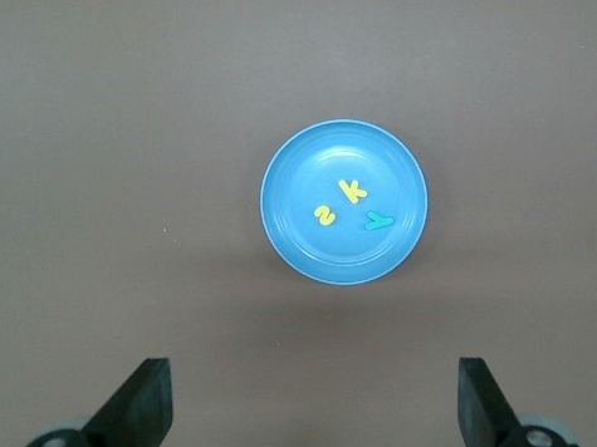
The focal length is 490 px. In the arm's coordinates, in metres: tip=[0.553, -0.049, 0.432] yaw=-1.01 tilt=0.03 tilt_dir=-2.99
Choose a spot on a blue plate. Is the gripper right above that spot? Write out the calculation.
Blue plate: pixel (345, 188)
Spot straight below the gripper: (343, 194)
Gap right in the image: about 0.002 m
Gap up in the image: about 0.007 m
Image right, in the arm's axes = (cos(yaw), sin(yaw)) = (cos(-1.01), sin(-1.01)) = (0.532, -0.847)
Image up, in the arm's axes = (-sin(yaw), cos(yaw)) = (0.847, 0.532)
Move = gap right * image right + gap up * image up = 0.002 * (0.532, -0.847) + 0.007 * (0.847, 0.532) = (0.007, 0.002) m
Target = tip + move = (0.553, -0.049) + (0.007, 0.002) = (0.560, -0.047) m
Length of the move = sqrt(0.007^2 + 0.002^2) = 0.007 m
Lined up (within 0.02 m)? 0.007 < 0.02, so yes
